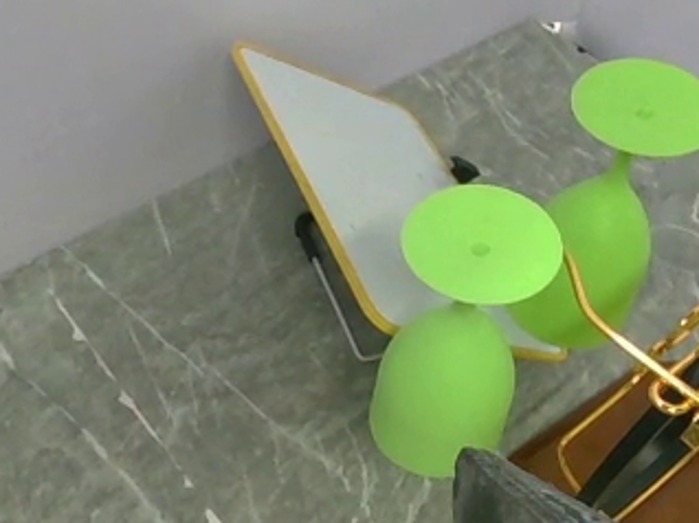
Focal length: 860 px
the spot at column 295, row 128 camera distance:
64.5 cm
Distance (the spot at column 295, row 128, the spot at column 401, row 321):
18.4 cm
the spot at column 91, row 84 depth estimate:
63.0 cm
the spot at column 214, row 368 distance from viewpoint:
65.5 cm
